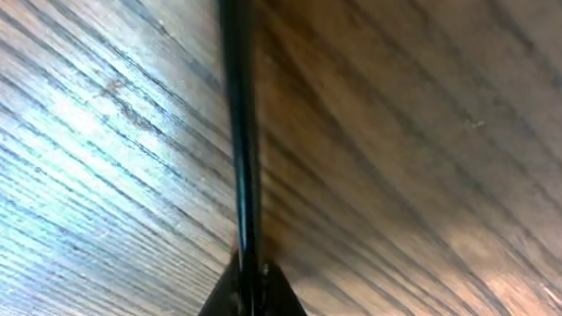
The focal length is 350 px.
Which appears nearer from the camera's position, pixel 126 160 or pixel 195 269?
pixel 126 160

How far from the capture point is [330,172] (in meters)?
0.08

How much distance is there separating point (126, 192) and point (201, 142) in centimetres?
2.3

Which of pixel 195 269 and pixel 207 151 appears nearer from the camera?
pixel 207 151

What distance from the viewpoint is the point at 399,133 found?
0.07 meters

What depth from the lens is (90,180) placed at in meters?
0.07

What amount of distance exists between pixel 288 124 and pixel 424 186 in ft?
0.11

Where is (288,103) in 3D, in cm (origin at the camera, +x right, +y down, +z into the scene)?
(0.1, -1.0, 6.6)

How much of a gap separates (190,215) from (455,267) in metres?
0.07

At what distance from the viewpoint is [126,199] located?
0.258 ft

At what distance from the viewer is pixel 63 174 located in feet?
0.24

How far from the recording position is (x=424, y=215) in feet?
0.28

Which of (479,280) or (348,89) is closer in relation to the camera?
(348,89)

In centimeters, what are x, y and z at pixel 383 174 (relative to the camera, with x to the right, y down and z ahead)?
(2.2, 0.3, 7.7)

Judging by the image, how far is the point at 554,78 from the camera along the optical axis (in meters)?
0.07

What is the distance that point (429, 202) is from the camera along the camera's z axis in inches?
3.22

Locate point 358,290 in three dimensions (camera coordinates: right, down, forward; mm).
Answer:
(21, 37, 100)

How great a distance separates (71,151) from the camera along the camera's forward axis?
0.233 feet

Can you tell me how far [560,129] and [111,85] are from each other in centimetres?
8.6

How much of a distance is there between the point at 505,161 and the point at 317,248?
4.5 cm

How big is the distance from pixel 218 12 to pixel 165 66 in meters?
0.01
